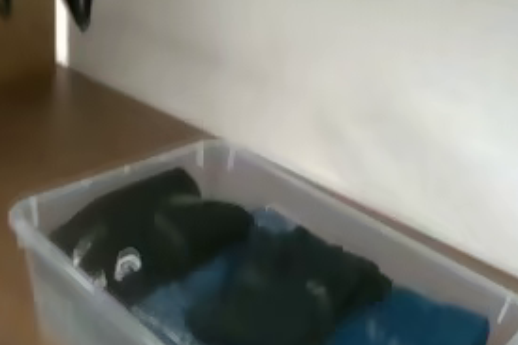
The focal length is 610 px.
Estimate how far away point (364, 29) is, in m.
0.817
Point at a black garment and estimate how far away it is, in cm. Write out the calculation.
Position in the image: (300, 283)
Endpoints: (240, 264), (328, 335)
Size in the image = √((328 − 240)² + (335 − 264)²) = 113 px
Real size ≈ 9.6 cm
Distance from the camera = focal length × real size / size in the image = 610 × 9.6 / 113 = 51.8 cm
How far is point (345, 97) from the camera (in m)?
0.866
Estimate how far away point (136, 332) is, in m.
0.427
